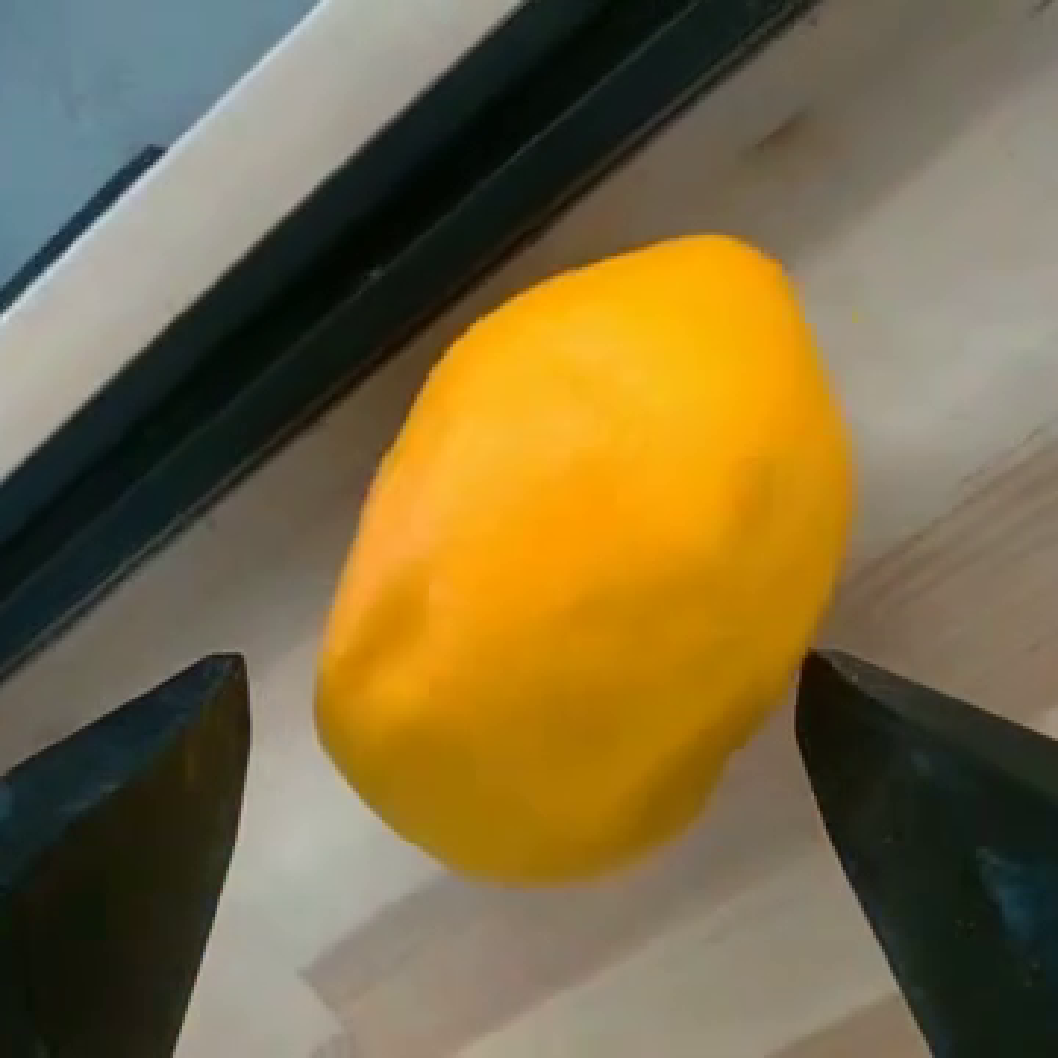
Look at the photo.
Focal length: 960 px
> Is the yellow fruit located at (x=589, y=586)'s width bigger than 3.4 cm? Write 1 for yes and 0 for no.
1
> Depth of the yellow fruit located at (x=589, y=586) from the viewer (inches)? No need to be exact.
4
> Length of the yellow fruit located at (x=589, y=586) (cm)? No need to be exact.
8
